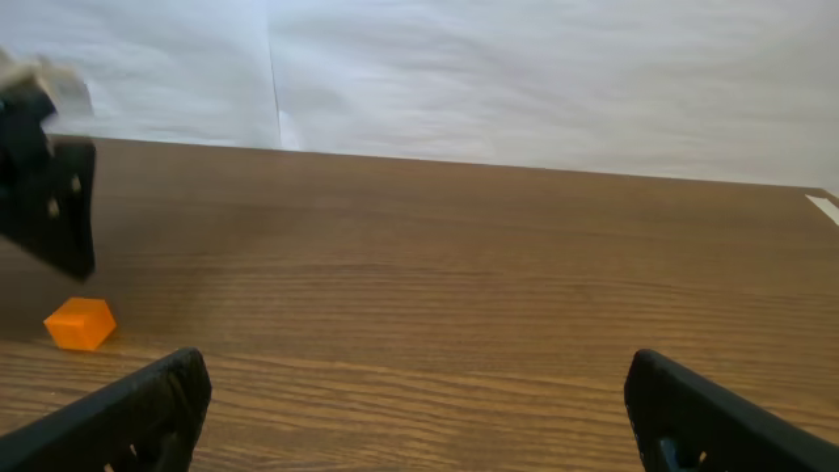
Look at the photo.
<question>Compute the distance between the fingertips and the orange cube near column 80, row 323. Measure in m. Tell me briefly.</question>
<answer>I'd put it at 0.312 m.</answer>
